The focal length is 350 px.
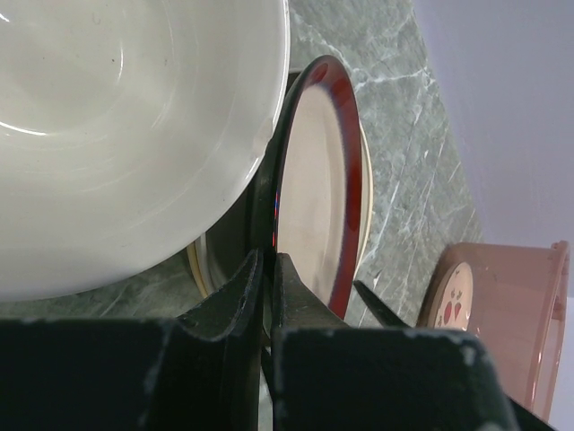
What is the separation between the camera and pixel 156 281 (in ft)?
0.701

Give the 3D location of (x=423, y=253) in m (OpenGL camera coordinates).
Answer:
(0.206, -0.054, -0.523)

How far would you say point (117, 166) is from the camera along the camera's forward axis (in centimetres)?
11.9

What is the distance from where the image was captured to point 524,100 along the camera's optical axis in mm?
464

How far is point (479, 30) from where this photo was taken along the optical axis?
41.5cm

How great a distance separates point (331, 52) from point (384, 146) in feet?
0.430

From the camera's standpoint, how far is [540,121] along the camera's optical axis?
0.480 m

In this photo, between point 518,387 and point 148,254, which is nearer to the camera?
point 148,254

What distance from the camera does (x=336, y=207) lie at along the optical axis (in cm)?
29.4

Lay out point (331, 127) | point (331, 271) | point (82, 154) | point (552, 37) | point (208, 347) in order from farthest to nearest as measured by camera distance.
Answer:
point (552, 37) → point (331, 271) → point (331, 127) → point (82, 154) → point (208, 347)

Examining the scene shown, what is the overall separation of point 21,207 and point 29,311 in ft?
0.311

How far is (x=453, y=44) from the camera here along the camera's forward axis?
0.441 m

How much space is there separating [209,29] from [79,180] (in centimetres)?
6.4

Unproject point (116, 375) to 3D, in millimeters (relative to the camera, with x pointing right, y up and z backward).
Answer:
(-15, -14, -31)

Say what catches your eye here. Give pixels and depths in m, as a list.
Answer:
- small cream bowl [117, 135]: 0.122 m

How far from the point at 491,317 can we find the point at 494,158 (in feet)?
0.862

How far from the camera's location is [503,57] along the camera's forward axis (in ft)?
1.408

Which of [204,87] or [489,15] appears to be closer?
[204,87]
